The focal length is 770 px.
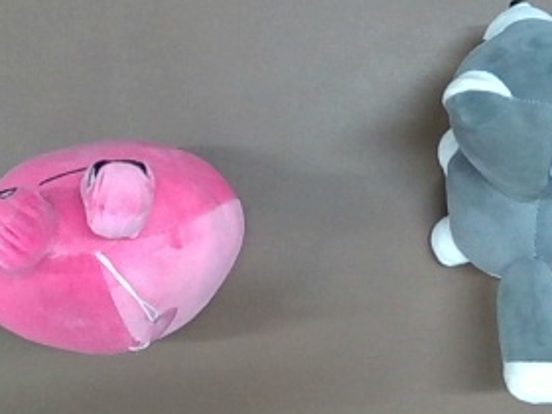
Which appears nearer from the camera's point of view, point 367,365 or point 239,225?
point 239,225

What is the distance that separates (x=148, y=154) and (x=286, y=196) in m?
0.15

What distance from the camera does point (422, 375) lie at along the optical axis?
0.61 metres

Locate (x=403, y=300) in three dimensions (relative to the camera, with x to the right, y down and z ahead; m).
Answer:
(0.103, 0.075, 0.612)

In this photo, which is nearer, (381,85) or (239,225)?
(239,225)

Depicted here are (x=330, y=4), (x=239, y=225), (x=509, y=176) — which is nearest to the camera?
(x=509, y=176)

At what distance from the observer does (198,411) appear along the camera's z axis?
0.63m

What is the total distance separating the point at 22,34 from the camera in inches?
24.16

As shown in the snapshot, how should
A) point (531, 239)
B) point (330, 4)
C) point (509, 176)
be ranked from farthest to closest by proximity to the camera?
point (330, 4)
point (531, 239)
point (509, 176)

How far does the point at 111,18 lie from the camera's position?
610 millimetres

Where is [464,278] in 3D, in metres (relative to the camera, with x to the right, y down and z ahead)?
(0.152, 0.058, 0.609)

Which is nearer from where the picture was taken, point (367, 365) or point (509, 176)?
point (509, 176)

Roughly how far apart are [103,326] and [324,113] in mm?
237

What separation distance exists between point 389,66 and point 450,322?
0.21 meters

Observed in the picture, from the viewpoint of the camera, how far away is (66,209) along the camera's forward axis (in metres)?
0.47

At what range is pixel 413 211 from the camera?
60.7 cm

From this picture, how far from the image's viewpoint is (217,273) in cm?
53.9

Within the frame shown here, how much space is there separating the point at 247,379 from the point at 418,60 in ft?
0.96

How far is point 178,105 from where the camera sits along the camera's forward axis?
24.08 inches

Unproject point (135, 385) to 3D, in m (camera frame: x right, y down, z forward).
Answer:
(-0.113, 0.144, 0.627)

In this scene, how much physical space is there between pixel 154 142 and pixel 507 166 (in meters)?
0.28

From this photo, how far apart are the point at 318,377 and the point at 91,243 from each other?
0.24 m

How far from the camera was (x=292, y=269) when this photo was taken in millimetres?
615
